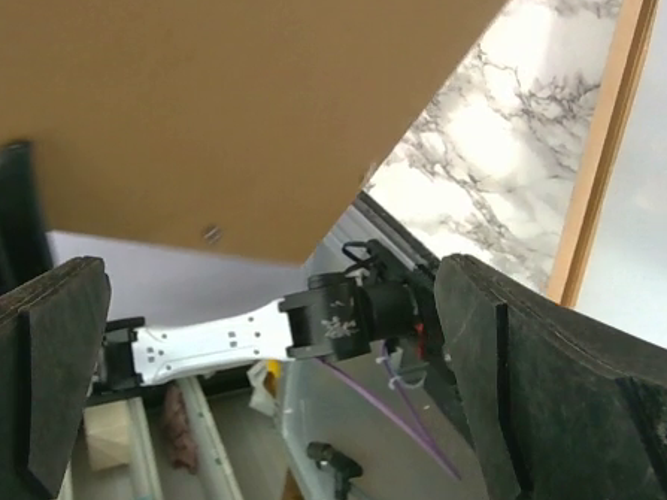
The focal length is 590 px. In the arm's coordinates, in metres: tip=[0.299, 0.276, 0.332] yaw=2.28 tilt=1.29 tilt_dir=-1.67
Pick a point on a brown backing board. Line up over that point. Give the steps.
Brown backing board: pixel (214, 18)
Going straight down, the gripper lands: right of the image
Offset right in the image ≈ -0.139 m
Offset up in the image ≈ 0.088 m
Image right, in the arm's axes = (cos(yaw), sin(yaw)) = (cos(2.28), sin(2.28)) = (-0.651, 0.759)
Image up, in the arm's axes = (-sin(yaw), cos(yaw)) = (-0.759, -0.651)
Move = offset right × image right + offset up × image up = -0.139 × (-0.651, 0.759) + 0.088 × (-0.759, -0.651) = (0.024, -0.163) m
New position = tip + move = (0.299, 0.276) + (0.024, -0.163) = (0.323, 0.113) m
Distance to move = √(0.024² + (-0.163)²) = 0.165 m
Lined up before the move (within 0.02 m)? 0.165 ≥ 0.02, so no
